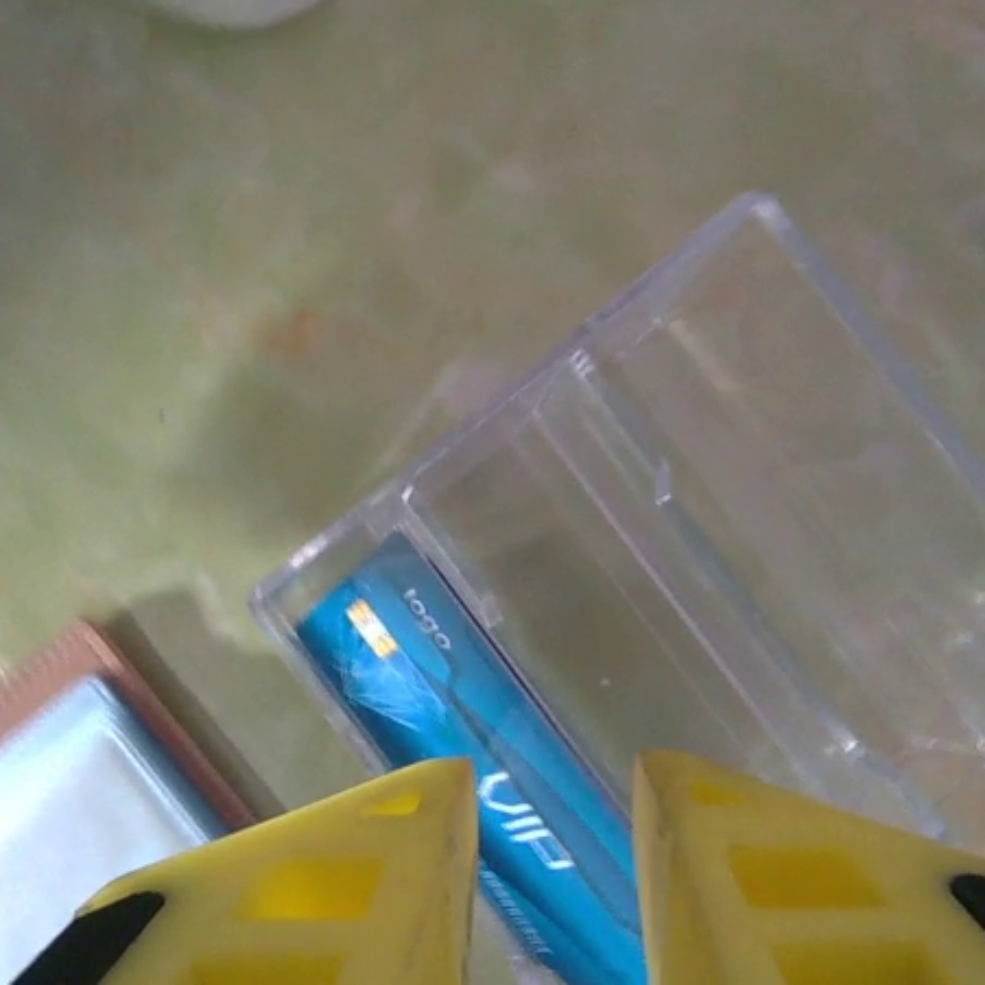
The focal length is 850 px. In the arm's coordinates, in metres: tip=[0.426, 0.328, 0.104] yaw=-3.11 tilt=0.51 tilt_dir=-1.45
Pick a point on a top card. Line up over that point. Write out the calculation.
Top card: pixel (470, 726)
Going straight down, the gripper lands at: (572, 664)
Offset right in the image ≈ -0.016 m
Offset up in the image ≈ -0.004 m
Image right, in the arm's axes = (cos(yaw), sin(yaw)) = (cos(-3.11), sin(-3.11)) = (-1.000, -0.032)
Image up, in the arm's axes = (-sin(yaw), cos(yaw)) = (0.032, -1.000)
Move = offset right · image right + offset up · image up = -0.016 · (-1.000, -0.032) + (-0.004) · (0.032, -1.000) = (0.016, 0.005) m
Target = tip + move = (0.426, 0.328) + (0.016, 0.005) = (0.442, 0.333) m
Length of the move = √(0.016² + 0.005²) = 0.017 m
Lined up already (within 0.02 m)? 0.017 < 0.02, so yes
